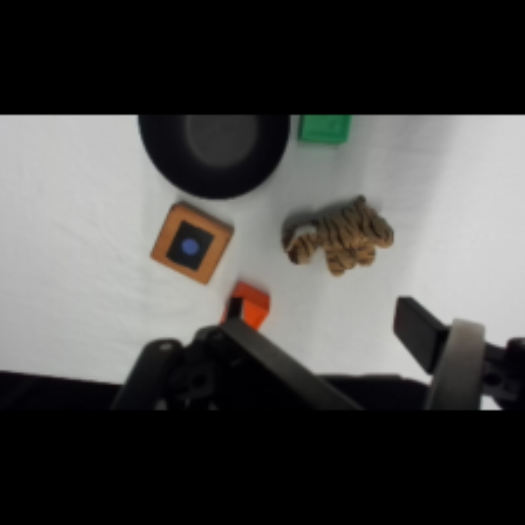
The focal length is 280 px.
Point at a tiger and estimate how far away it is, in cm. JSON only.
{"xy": [341, 235], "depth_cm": 35.9}
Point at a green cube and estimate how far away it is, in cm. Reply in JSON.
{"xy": [324, 127], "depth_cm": 33.3}
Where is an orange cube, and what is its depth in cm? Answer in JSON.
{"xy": [249, 308], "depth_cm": 41.4}
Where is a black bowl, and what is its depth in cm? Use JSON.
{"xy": [214, 153], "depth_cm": 39.1}
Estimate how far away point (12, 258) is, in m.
0.45
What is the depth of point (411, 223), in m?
0.41
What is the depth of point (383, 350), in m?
0.48
